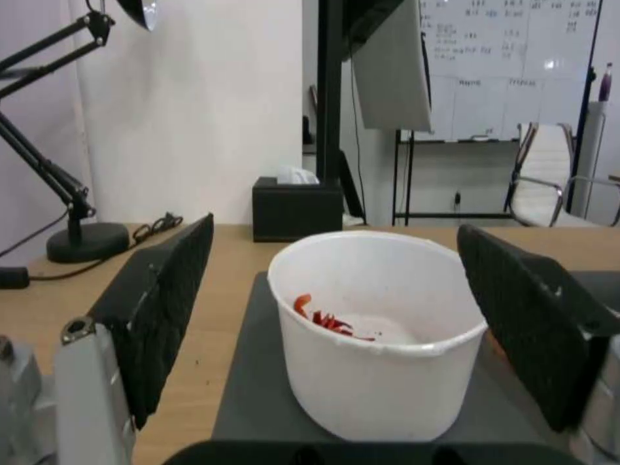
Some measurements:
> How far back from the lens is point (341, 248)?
43.0 cm
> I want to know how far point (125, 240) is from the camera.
66.1 cm
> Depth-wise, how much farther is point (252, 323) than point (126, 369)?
36.2 cm
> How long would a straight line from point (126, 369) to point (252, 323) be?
37.0 cm
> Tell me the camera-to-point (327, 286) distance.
42.1 cm
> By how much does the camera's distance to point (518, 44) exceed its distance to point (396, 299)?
229.0 cm
